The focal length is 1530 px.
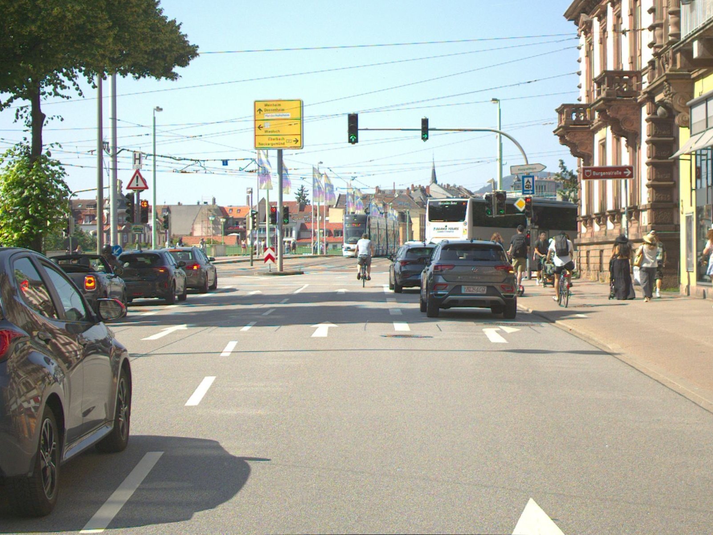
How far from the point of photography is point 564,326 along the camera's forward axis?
88.1ft

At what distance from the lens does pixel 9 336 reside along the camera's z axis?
7920 millimetres

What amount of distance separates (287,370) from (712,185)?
21359 millimetres

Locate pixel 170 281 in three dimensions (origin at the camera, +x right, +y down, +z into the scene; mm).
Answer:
(-4785, 358, 39260)

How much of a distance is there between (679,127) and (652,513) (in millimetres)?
35556

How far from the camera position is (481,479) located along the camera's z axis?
969 centimetres

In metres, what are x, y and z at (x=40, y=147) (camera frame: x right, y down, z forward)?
(-8.39, -3.17, 40.72)

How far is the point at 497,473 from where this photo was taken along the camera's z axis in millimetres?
9947

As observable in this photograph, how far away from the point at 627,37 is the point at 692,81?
13430 millimetres

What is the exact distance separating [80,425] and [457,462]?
2748mm

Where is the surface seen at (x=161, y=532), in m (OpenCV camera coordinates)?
(-1.01, 1.36, 7.92)

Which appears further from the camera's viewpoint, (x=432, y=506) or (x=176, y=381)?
(x=176, y=381)

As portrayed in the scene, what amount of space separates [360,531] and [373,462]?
220cm

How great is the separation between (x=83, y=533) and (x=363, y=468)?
2583mm

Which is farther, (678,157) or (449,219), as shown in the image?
(449,219)

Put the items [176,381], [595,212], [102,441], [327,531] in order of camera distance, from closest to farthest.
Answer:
[327,531] → [102,441] → [176,381] → [595,212]

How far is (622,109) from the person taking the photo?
44.9 metres

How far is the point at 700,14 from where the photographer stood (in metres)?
31.7

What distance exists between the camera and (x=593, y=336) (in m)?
24.2

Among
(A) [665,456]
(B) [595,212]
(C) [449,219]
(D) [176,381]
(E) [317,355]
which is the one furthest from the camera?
(C) [449,219]

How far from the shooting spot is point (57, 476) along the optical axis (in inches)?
329

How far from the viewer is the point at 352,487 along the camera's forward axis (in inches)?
368

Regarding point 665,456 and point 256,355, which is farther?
point 256,355
